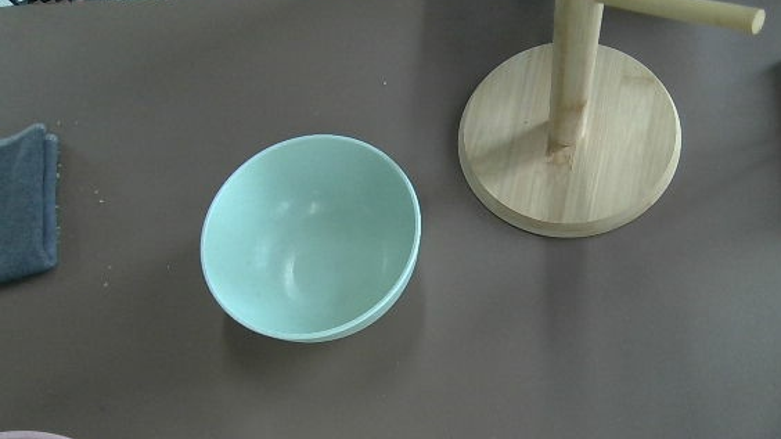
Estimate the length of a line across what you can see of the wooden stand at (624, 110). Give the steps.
Physical span ≈ 12.8 cm
Edge pixels: (524, 51), (679, 142)
Span in pixels = √((679 − 524)² + (142 − 51)²) = 180 px
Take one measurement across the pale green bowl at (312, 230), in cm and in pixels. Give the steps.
Physical span ≈ 13.3 cm
Edge pixels: (201, 238), (418, 238)
Span in pixels = 418 − 201 = 217 px
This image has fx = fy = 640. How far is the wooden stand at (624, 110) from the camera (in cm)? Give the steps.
Depth = focal length × physical span / span in pixels = 640 × 12.8 / 180 = 45.5 cm
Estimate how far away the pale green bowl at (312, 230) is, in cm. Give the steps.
Depth = focal length × physical span / span in pixels = 640 × 13.3 / 217 = 39.2 cm
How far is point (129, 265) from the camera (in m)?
0.454
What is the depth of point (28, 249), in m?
0.449
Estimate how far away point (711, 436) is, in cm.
37.2
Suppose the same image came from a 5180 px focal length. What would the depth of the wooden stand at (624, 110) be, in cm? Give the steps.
Depth = focal length × physical span / span in pixels = 5180 × 12.8 / 180 = 368.4 cm
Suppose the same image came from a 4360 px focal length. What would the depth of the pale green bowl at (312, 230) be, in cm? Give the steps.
Depth = focal length × physical span / span in pixels = 4360 × 13.3 / 217 = 267.2 cm
